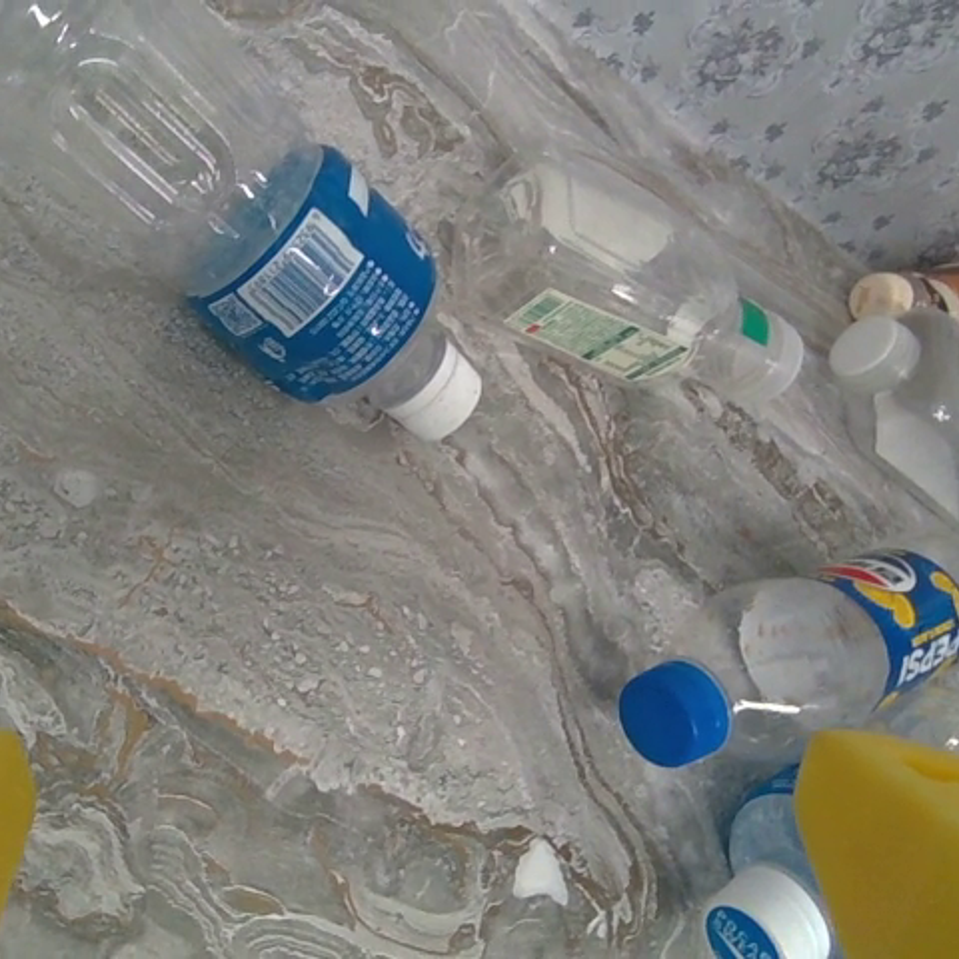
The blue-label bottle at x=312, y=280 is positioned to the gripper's left.
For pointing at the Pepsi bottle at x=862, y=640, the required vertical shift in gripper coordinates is down.
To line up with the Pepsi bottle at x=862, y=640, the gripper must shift right.
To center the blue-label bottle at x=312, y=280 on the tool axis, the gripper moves 2.5 centimeters to the left and 3.2 centimeters up.
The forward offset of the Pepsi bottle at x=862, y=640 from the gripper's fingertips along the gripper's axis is 15.4 centimeters.
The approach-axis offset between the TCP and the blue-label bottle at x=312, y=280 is 13.1 centimeters.
